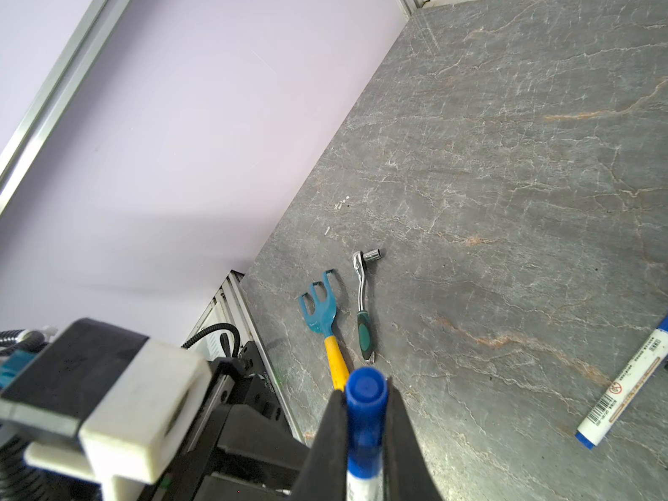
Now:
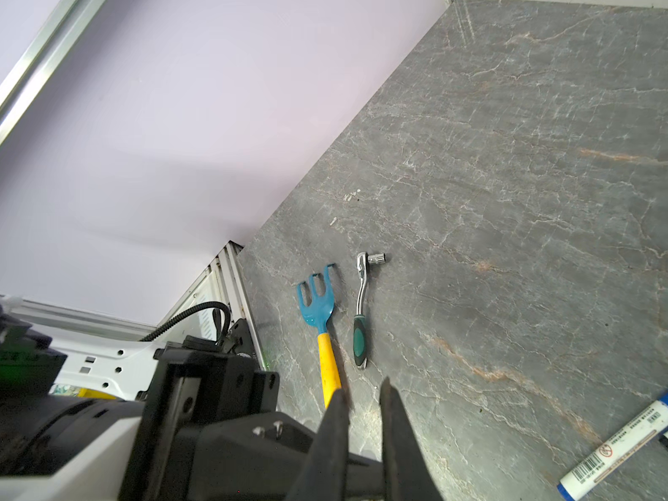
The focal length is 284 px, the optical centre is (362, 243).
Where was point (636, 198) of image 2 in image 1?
[603, 148]
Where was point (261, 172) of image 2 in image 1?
[253, 198]
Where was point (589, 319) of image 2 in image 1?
[579, 268]
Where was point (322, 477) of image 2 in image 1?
on the gripper
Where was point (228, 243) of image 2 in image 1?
[230, 273]
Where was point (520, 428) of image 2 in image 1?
[531, 386]
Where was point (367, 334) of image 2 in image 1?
[372, 328]
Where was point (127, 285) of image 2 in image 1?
[136, 328]
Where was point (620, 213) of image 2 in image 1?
[591, 165]
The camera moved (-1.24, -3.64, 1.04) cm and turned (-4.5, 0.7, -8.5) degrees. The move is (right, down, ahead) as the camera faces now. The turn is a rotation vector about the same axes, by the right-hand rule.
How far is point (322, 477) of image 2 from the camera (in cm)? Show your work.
In image 1: it moves with the camera, so can't triangulate
Depth by eye ≈ 5.9 cm
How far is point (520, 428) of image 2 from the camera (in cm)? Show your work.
In image 1: (531, 386)
Lens distortion: small, but non-square pixels can throw off triangulation
Depth by eye ≈ 26.5 cm
